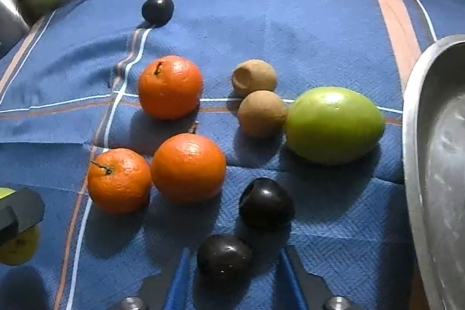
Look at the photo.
Find the real distance, not the image one, between the green fruit at column 334, row 132 and the dark plum at column 224, row 258. In mm, please.
75
how wide would u say the dark plum is
In mm, please.
25
If I'm looking through this camera, how far away is the dark plum? In mm, please.
117
Find the depth of the green fruit. In mm, please.
114
